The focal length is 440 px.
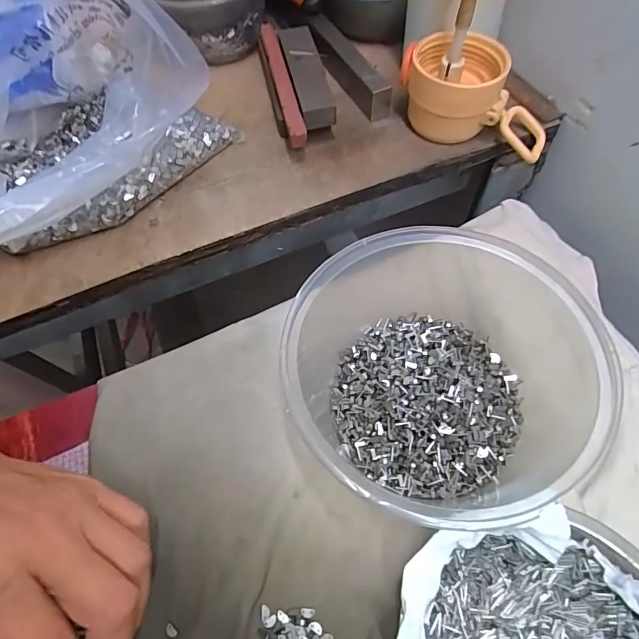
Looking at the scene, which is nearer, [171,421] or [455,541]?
[455,541]

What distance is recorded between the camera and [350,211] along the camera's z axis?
0.32 meters

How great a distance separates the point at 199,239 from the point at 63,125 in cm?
16.4

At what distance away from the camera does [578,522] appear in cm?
20.4

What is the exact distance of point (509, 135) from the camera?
0.31 meters

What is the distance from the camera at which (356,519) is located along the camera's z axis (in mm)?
226

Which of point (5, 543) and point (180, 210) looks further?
point (180, 210)

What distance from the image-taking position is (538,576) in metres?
0.20

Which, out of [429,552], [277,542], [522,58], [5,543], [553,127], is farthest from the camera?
[522,58]

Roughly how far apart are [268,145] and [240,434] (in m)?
0.22

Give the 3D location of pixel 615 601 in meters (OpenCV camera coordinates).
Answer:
(0.132, 0.126, 0.197)

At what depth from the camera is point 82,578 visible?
0.17 meters

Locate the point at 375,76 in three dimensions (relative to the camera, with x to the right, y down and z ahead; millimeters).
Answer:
(42, -183, 333)

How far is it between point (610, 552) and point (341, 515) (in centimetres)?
12.3

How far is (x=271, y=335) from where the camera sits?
286 mm

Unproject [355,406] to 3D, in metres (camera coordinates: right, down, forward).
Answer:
(0.020, 0.049, 0.249)

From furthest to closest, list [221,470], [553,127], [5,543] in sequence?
[553,127] > [221,470] > [5,543]

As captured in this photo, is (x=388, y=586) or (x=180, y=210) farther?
(x=180, y=210)

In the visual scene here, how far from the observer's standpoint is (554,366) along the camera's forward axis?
0.22 meters

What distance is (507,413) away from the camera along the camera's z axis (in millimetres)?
236

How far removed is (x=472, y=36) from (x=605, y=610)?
0.33m

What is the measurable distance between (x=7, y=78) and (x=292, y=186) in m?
0.18

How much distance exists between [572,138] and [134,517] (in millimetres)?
383
